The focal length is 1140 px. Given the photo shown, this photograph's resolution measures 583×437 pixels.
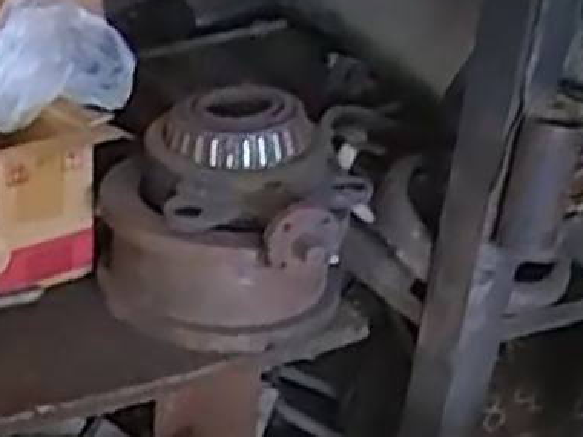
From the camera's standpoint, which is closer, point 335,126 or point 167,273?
point 167,273

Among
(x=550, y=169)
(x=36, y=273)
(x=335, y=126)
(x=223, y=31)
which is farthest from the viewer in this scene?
(x=223, y=31)

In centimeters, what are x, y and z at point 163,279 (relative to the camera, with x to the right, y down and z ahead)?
(-10.9, 5.2, 96.2)

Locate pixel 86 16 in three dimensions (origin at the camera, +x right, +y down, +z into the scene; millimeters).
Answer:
(-185, -183, 1025)

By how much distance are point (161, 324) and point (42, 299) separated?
4.33 inches

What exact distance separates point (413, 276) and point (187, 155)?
0.760 feet

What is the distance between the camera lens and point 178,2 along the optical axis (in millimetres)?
1544

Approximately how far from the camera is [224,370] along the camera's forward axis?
0.99 metres

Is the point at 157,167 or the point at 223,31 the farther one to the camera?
the point at 223,31

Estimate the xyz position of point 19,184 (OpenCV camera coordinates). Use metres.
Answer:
(-0.232, -0.029, 0.962)

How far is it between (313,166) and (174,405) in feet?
0.83

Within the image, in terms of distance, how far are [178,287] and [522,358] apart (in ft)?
1.62

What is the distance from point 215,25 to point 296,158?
2.025ft

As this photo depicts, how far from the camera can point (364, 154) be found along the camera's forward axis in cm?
116.4

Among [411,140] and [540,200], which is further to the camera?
[411,140]

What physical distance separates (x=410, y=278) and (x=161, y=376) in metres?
0.25

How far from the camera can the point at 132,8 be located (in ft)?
5.05

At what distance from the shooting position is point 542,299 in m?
1.05

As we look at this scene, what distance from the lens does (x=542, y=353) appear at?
50.21 inches

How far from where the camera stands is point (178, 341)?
37.78 inches

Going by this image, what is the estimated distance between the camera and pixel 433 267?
100.6cm

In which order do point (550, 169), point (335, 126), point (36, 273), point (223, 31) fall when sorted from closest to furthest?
point (550, 169)
point (36, 273)
point (335, 126)
point (223, 31)

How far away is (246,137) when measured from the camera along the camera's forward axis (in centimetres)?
94.4
